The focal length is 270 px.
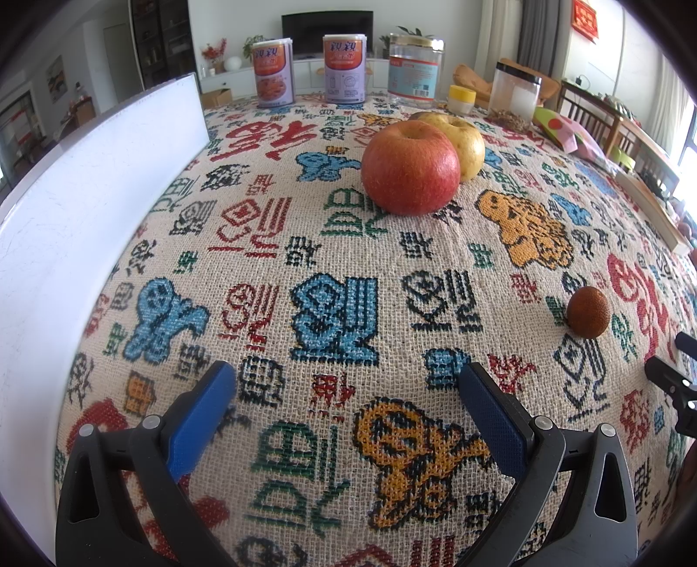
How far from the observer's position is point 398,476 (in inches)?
3.39

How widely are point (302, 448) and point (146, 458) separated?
0.06 meters

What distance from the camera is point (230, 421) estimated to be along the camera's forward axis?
99 mm

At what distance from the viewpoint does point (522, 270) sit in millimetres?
148

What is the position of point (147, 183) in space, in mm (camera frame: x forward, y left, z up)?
(178, 176, 93)

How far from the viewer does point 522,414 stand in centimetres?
6.7

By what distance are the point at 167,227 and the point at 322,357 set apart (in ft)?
0.54

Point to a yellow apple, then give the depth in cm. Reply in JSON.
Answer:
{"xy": [461, 142], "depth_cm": 17.0}

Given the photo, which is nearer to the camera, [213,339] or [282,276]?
[213,339]

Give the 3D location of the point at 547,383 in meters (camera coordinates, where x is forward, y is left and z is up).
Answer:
(0.103, -0.104, -0.048)

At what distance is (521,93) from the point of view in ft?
0.93

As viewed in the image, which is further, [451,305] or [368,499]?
[451,305]

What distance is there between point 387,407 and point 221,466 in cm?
7.6

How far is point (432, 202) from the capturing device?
14.8cm

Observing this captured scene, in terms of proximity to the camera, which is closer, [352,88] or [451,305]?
[451,305]

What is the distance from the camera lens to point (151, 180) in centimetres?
18.4

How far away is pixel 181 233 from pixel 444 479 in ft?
0.72

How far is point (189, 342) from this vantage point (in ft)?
0.40

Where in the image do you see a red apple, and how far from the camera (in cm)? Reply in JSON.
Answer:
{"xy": [409, 168], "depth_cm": 13.7}
